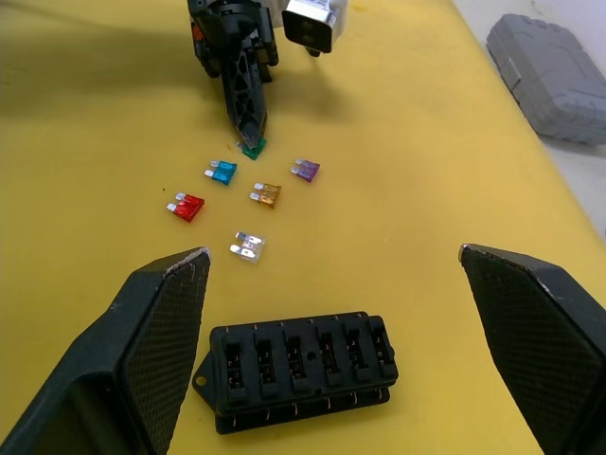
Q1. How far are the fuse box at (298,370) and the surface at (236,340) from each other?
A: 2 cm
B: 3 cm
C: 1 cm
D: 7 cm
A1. B

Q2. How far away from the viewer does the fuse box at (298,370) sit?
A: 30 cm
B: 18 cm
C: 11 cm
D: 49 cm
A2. B

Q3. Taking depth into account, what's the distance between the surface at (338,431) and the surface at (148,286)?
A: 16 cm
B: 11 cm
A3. A

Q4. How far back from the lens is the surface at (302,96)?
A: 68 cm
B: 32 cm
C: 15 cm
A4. B

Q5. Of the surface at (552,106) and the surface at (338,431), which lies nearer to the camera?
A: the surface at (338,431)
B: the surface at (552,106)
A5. A

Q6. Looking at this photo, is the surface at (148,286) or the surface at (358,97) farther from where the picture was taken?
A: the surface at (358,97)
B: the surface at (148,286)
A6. A

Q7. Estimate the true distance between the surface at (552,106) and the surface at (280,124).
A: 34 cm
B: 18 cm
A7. A

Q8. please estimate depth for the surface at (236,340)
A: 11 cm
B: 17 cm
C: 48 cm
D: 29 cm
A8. B

